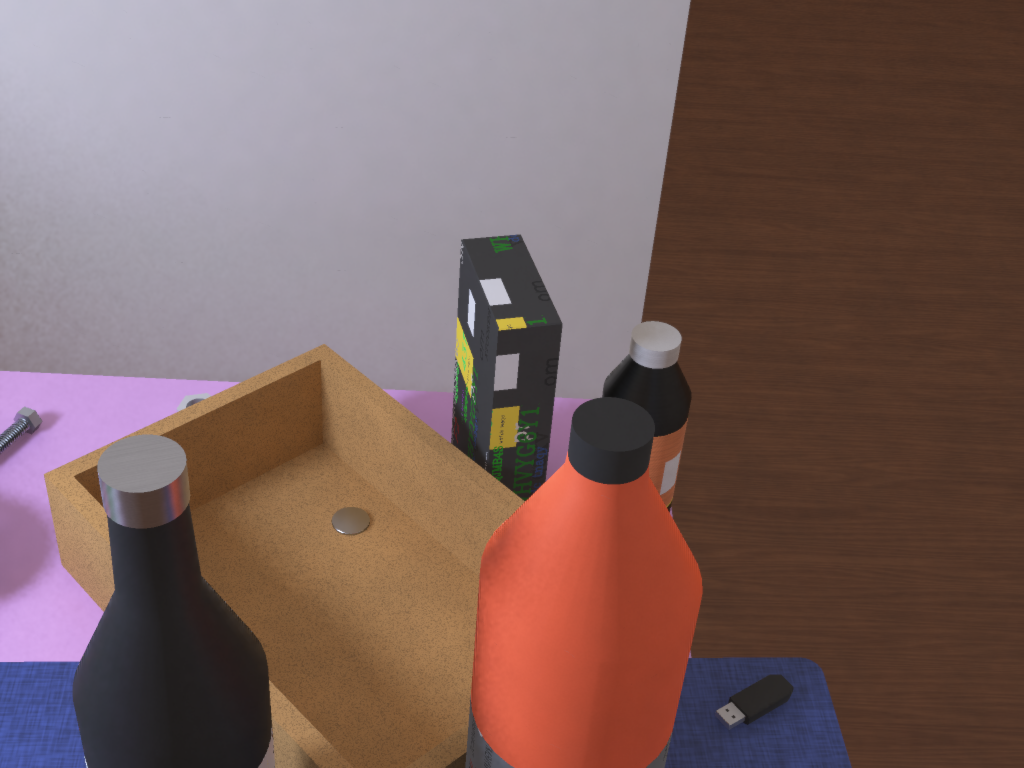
<question>How far away does the bottle at pixel (585, 611) sit from the point where this was shot? Use a full sentence.</question>
<answer>Relative to the camera, the bottle at pixel (585, 611) sits at a depth of 510 millimeters.</answer>
<question>Of the plug at pixel (755, 701) and the spot at (219, 731), which has the smaller depth? Use a full sentence.</question>
<answer>Out of the plug at pixel (755, 701) and the spot at (219, 731), closest to the camera is the spot at (219, 731).</answer>
<question>distance camera the coin at pixel (350, 521)
Use a full sentence.</question>
<answer>The distance between the lens and the coin at pixel (350, 521) is 882 millimeters.</answer>
<question>checking depth order, the spot at (811, 384) or the spot at (65, 696) nearer the camera? Use a full sentence.</question>
<answer>Out of the spot at (811, 384) and the spot at (65, 696), closest to the camera is the spot at (65, 696).</answer>
